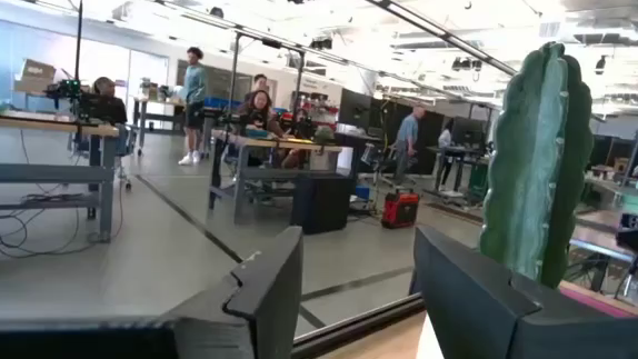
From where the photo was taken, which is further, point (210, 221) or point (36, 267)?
point (210, 221)

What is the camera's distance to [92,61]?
4.558m

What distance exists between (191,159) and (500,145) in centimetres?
506.2

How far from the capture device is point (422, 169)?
5.241 meters

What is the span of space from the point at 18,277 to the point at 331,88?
394.9cm

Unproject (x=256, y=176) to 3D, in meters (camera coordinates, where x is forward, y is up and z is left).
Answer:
(3.391, 0.030, 0.584)

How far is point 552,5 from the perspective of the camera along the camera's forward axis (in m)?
3.509

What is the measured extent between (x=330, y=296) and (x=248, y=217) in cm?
159.5

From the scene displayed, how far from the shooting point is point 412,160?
4.983m

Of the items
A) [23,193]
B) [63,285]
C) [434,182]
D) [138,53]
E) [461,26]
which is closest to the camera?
[63,285]

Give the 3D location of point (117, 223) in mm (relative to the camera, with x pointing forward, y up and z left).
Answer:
(3086, -377, 1706)

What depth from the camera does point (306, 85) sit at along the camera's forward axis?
16.297 ft

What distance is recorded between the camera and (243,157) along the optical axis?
3.317m

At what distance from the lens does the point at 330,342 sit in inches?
17.65

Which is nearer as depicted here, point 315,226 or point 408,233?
point 315,226

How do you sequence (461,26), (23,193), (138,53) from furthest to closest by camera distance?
(138,53) > (461,26) > (23,193)

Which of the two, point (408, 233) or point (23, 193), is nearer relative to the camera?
point (23, 193)

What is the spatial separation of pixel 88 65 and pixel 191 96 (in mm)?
1371

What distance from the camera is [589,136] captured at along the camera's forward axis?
252 mm

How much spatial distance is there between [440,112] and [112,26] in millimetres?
4453

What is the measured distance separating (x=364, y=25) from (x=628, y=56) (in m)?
3.087

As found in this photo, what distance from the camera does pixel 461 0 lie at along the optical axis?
12.184 ft

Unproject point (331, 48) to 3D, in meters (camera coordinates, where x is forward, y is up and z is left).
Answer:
(4.936, 1.795, -0.178)
